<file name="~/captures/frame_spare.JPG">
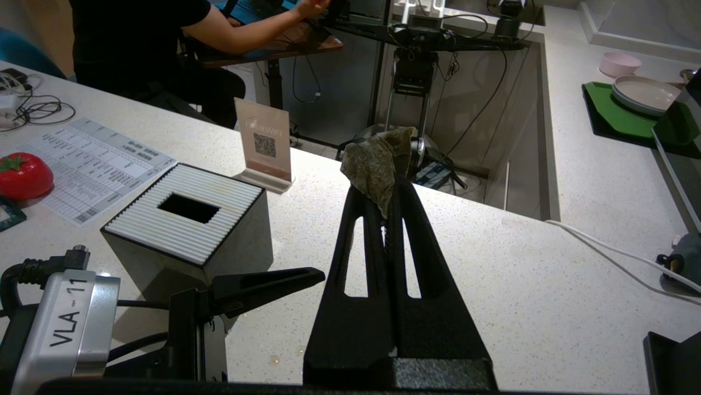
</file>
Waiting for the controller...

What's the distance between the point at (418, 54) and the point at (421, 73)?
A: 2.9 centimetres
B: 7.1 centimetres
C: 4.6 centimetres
B: 7.1 centimetres
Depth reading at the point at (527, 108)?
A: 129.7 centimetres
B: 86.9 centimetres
A: 129.7 centimetres
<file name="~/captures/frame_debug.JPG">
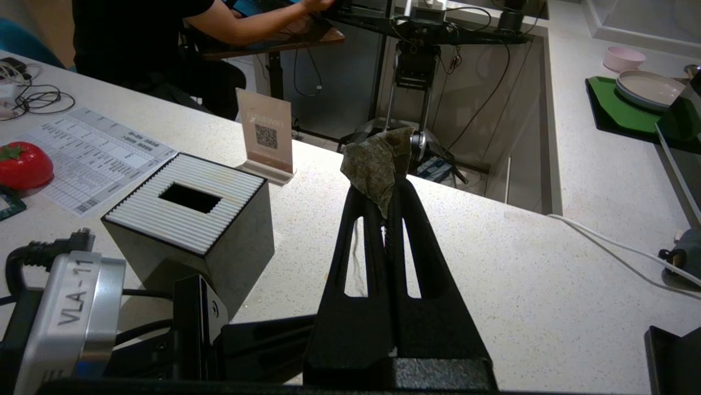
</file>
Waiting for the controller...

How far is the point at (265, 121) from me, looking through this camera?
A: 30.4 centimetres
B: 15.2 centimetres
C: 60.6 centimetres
C: 60.6 centimetres
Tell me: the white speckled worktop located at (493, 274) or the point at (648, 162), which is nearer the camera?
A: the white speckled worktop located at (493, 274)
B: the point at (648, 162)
A: the white speckled worktop located at (493, 274)
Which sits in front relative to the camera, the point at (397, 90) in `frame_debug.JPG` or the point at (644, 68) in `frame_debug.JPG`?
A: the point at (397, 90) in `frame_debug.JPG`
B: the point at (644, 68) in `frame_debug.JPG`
B: the point at (644, 68) in `frame_debug.JPG`
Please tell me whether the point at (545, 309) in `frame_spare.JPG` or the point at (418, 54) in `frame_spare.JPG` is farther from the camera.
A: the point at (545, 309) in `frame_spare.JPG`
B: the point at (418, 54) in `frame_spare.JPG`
B: the point at (418, 54) in `frame_spare.JPG`
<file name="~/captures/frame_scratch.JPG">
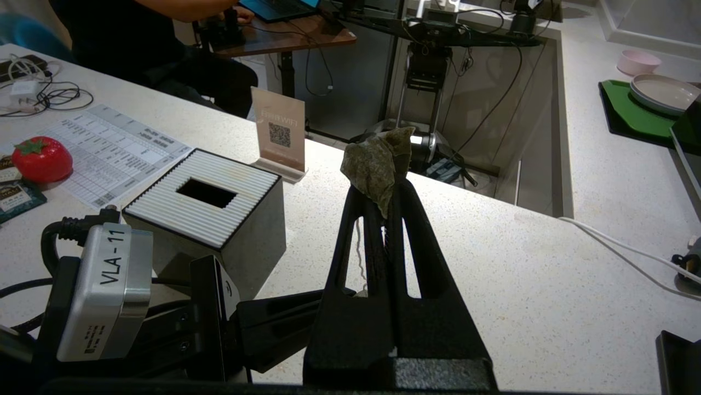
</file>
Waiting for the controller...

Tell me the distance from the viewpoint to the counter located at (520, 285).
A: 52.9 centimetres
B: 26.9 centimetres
A: 52.9 centimetres
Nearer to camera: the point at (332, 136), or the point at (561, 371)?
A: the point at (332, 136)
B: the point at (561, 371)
B: the point at (561, 371)
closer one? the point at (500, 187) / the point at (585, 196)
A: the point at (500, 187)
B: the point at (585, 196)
B: the point at (585, 196)
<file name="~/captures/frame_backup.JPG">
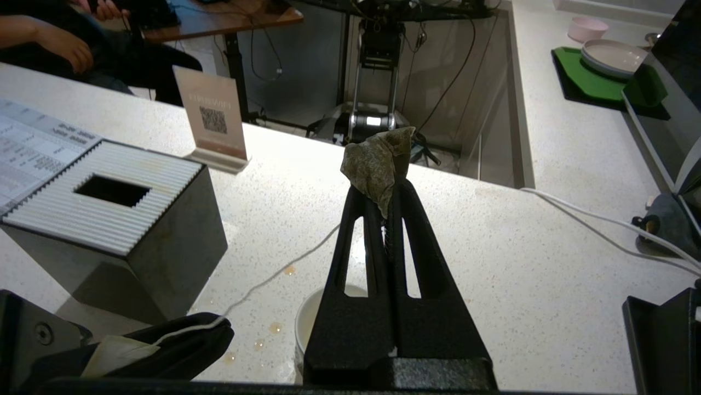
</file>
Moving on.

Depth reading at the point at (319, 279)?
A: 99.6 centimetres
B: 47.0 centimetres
B: 47.0 centimetres
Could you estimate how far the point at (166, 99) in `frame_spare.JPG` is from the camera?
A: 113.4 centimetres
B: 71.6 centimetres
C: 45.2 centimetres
A: 113.4 centimetres
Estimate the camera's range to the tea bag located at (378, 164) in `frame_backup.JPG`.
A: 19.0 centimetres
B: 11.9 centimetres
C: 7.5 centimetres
B: 11.9 centimetres
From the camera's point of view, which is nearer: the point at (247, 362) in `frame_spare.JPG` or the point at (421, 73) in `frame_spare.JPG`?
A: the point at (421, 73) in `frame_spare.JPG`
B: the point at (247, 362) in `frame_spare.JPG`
B: the point at (247, 362) in `frame_spare.JPG`
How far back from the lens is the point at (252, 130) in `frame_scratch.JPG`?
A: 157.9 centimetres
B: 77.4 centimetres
B: 77.4 centimetres
